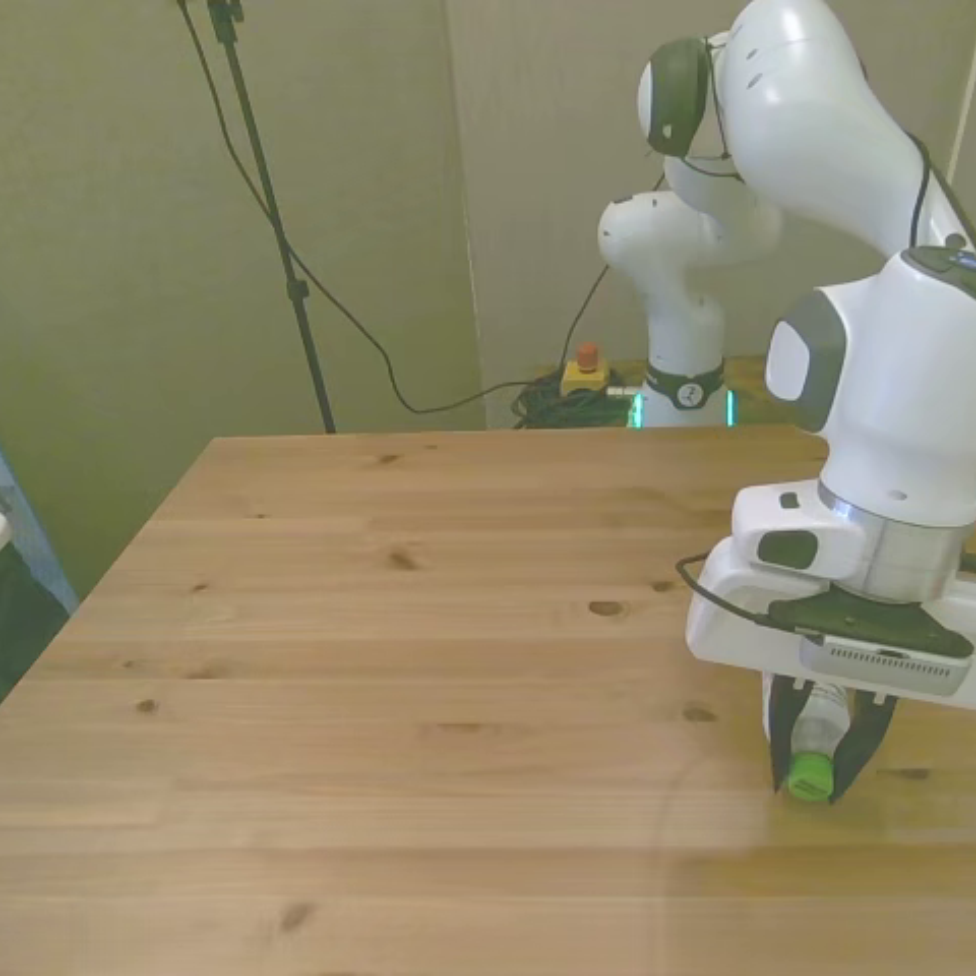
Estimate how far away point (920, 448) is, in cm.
40.0
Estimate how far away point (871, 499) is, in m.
0.420
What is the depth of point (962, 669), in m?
0.468
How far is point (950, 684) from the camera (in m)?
0.473
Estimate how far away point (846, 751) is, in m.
0.510
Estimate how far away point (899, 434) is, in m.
0.403
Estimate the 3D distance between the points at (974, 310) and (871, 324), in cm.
5.3
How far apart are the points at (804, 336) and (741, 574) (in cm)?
14.2
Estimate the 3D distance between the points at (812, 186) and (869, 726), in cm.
38.8
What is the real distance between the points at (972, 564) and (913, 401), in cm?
12.3
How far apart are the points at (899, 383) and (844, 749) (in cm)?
24.7
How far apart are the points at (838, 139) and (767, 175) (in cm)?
5.6
